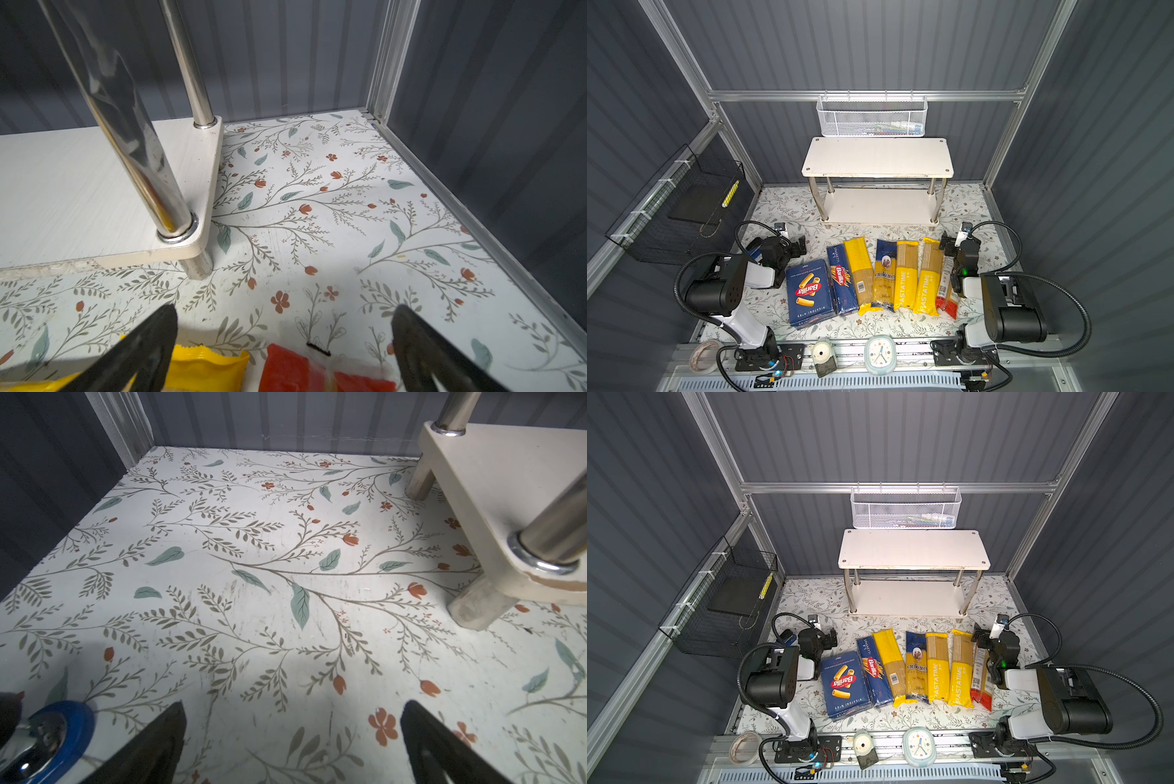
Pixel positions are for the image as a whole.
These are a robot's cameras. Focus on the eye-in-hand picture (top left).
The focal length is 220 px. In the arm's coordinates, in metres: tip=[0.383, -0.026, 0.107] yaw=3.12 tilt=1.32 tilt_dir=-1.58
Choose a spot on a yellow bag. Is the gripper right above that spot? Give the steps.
Yellow bag: pixel (209, 367)
Going straight down, the gripper lands at: (284, 364)
Error right in the picture ≈ -0.049 m
Error up in the picture ≈ 0.000 m
Picture right, in the arm's axes = (cos(yaw), sin(yaw)) = (cos(3.12), sin(3.12)) = (-1.000, 0.022)
Picture up, in the arm's axes = (-sin(yaw), cos(yaw)) = (-0.022, -1.000)
Move = error right · picture right + error up · picture up = -0.049 · (-1.000, 0.022) + 0.000 · (-0.022, -1.000) = (0.049, -0.001) m
Goal = tip + move = (0.383, -0.026) + (0.049, -0.001) = (0.432, -0.027) m
Distance to move = √(0.049² + (-0.001)²) = 0.049 m
Lined up (within 0.02 m)? 0.049 ≥ 0.02, so no
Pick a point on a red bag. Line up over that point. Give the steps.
Red bag: pixel (287, 370)
Going straight down, the gripper lands at: (284, 364)
Error right in the picture ≈ 0.002 m
Error up in the picture ≈ -0.003 m
Picture right, in the arm's axes = (cos(yaw), sin(yaw)) = (cos(3.12), sin(3.12)) = (-1.000, 0.022)
Picture up, in the arm's axes = (-sin(yaw), cos(yaw)) = (-0.022, -1.000)
Move = error right · picture right + error up · picture up = 0.002 · (-1.000, 0.022) + (-0.003) · (-0.022, -1.000) = (-0.002, 0.003) m
Goal = tip + move = (0.383, -0.026) + (-0.002, 0.003) = (0.381, -0.023) m
Distance to move = √((-0.002)² + 0.003²) = 0.004 m
Lined up to begin with (within 0.02 m)? 0.004 < 0.02, so yes
